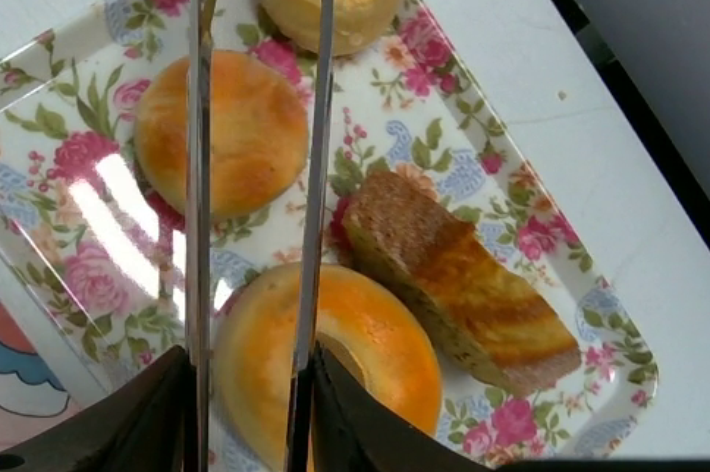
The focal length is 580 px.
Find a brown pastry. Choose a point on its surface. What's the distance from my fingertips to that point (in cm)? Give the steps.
Where the fingertips would meet: at (248, 361), depth ≈ 14.9 cm
Brown pastry: at (480, 311), depth ≈ 19.8 cm
Ahead = object depth - fingertip depth = 19.8 - 14.9 = 4.9 cm
Right of the fingertips ≈ 7.8 cm
Down from the fingertips ≈ -1.2 cm
Total distance = √(ahead² + right² + down²) = √(4.9² + 7.8² + (-1.2)²) = 9.3 cm
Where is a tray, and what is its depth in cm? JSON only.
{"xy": [27, 126], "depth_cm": 22.8}
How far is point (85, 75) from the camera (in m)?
0.235
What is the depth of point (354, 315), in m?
0.215
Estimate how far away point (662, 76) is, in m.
0.309
